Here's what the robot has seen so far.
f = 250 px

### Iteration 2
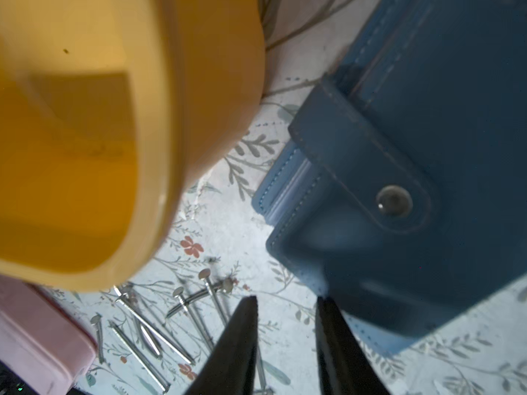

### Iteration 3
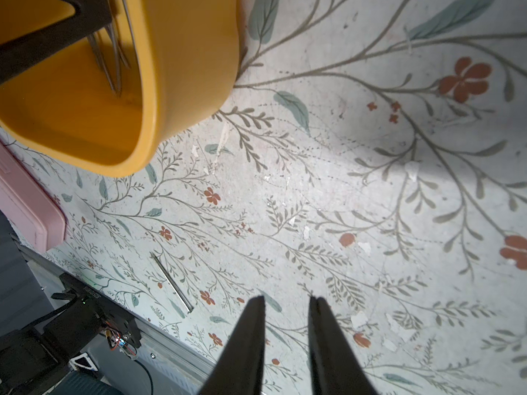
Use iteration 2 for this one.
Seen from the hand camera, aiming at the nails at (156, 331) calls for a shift down.
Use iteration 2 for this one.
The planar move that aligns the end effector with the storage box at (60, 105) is 121 mm to the left and 57 mm up.
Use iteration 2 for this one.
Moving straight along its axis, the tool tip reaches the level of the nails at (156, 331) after 49 mm.
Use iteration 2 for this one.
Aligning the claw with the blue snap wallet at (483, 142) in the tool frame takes 49 mm to the right and 65 mm up.
